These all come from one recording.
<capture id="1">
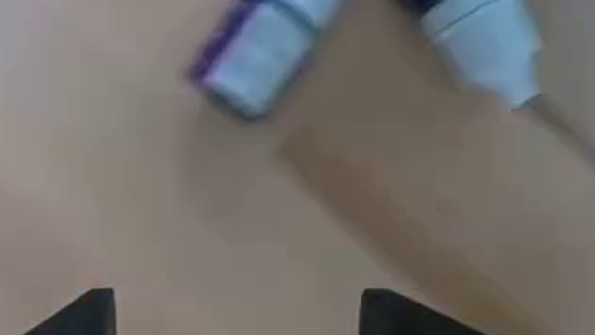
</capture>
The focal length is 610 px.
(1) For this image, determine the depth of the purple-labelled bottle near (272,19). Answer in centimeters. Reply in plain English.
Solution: 12.5 cm or so.
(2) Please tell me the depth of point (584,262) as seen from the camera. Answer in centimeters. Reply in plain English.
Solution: It's about 13.9 cm away.
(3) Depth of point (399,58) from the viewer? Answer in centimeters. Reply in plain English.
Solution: About 14.2 cm from the camera.
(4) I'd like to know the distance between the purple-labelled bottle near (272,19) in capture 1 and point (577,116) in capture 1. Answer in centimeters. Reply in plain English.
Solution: Straight line: 6.8 cm.
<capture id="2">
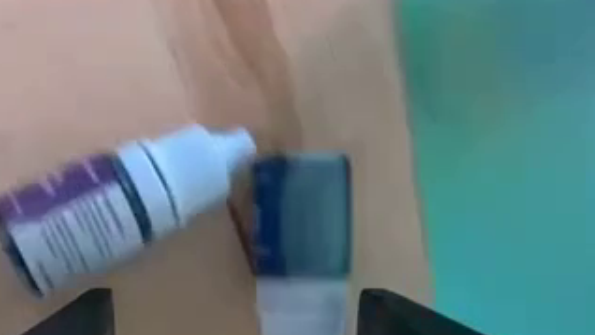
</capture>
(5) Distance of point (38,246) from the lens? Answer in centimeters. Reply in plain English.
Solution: 9.2 cm, roughly.
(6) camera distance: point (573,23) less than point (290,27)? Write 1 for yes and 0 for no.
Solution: 1
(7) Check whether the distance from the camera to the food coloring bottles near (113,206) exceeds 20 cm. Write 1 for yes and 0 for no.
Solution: 0
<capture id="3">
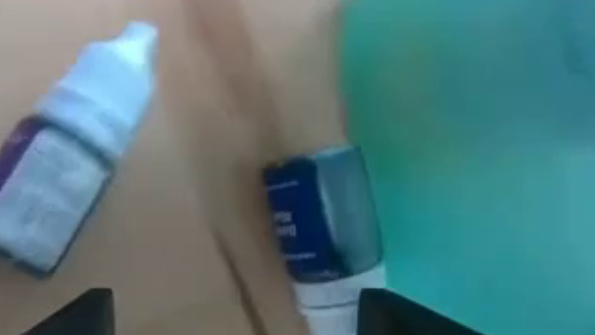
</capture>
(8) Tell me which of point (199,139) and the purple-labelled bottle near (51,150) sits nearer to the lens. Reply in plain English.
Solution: Should be the purple-labelled bottle near (51,150).
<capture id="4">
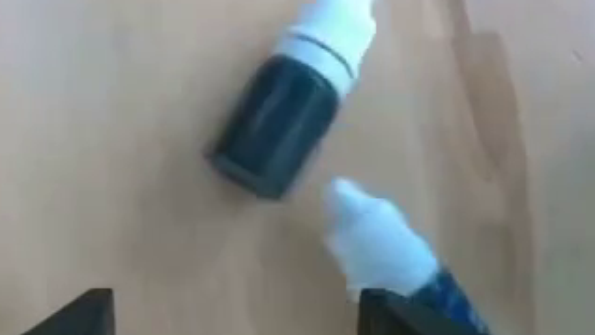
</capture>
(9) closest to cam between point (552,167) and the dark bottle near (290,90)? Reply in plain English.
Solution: Closer: the dark bottle near (290,90)
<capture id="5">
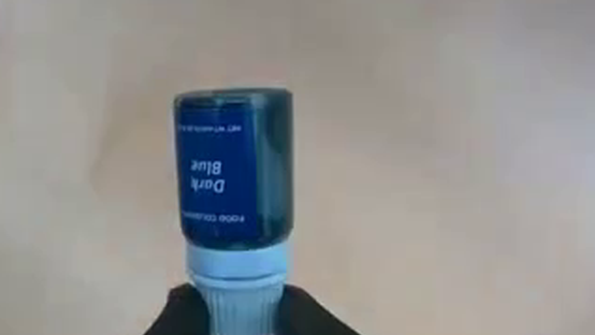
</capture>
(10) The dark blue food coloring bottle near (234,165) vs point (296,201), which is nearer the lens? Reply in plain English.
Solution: That would be the dark blue food coloring bottle near (234,165).
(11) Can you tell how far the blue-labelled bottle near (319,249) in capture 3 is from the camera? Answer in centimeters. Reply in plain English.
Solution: Close to 11.3 cm.
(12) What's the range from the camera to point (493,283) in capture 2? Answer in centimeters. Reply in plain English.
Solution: 13.8 cm.
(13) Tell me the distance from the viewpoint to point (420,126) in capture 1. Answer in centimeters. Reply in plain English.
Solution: It's 14.1 cm away.
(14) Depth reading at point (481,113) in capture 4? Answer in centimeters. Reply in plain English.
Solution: About 14.4 cm from the camera.
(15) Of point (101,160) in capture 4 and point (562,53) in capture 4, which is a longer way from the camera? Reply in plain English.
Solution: It's point (562,53) in capture 4.
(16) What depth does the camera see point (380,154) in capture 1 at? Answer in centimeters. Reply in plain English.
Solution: I'd say 14.1 cm.
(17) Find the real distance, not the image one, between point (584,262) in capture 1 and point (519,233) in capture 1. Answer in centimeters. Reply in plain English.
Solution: Looks like 1.4 cm.
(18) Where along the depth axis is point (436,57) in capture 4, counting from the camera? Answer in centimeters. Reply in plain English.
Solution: Close to 14.3 cm.
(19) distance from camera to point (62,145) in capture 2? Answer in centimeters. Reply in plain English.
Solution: 11.3 cm, roughly.
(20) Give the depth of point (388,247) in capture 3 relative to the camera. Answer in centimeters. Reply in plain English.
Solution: Point (388,247) in capture 3 sits about 13.5 cm away.
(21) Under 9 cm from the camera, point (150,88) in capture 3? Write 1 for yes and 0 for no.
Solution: 0
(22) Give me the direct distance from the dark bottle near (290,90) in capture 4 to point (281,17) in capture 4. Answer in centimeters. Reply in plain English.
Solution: Around 2.5 cm, point to point.
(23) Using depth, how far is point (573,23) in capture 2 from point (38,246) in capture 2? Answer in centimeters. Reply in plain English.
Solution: It's about 9.0 cm.
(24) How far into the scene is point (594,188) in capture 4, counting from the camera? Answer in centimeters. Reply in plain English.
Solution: Somewhere near 14.8 cm.
